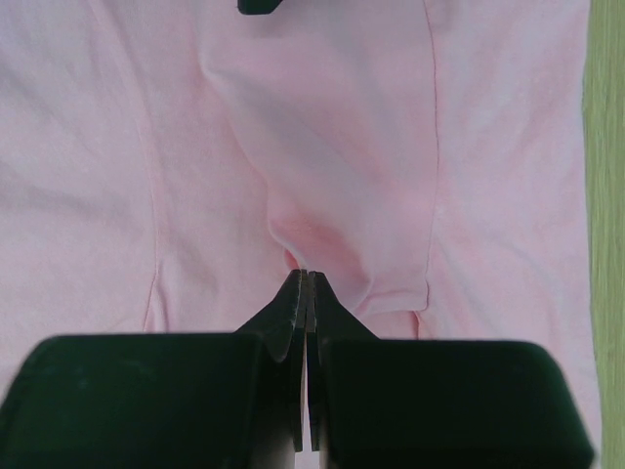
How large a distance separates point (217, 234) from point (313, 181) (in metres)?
0.06

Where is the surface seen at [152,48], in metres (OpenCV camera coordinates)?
(-0.082, -0.094, 0.192)

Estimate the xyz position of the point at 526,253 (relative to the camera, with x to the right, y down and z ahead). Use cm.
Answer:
(14.0, 1.3, 25.0)

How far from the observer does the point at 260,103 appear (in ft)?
0.66

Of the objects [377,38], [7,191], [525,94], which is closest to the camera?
[7,191]

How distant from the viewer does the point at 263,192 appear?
213mm

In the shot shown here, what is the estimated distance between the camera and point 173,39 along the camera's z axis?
0.633 ft

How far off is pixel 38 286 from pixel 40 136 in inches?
3.00

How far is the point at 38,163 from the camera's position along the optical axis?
0.618 ft

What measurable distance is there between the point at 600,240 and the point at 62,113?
0.34 metres

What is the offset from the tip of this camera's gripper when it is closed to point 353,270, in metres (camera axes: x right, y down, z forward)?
(0.024, 0.002, 0.061)

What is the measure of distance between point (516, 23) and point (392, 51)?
8.6cm

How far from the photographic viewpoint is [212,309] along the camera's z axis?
0.21 m

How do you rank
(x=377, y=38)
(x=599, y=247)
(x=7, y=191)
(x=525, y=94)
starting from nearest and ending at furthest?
(x=7, y=191), (x=377, y=38), (x=525, y=94), (x=599, y=247)

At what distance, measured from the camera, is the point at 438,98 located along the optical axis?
227 millimetres

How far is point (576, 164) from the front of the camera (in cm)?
25.2

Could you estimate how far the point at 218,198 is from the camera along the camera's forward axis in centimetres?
20.8

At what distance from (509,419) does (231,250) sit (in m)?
0.19

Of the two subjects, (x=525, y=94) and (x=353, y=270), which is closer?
(x=353, y=270)

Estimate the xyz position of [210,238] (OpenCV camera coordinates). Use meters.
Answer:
(-0.057, 0.003, 0.210)

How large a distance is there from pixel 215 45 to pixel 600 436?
376 millimetres

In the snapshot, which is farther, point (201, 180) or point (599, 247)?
point (599, 247)

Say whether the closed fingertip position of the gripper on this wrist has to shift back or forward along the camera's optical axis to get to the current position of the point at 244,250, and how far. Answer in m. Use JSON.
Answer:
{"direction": "forward", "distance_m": 0.065}

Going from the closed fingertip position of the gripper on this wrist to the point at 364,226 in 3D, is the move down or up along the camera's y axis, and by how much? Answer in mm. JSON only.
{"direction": "up", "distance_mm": 22}

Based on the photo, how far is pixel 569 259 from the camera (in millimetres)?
258

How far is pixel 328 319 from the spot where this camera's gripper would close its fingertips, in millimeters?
55

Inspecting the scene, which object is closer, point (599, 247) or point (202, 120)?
point (202, 120)
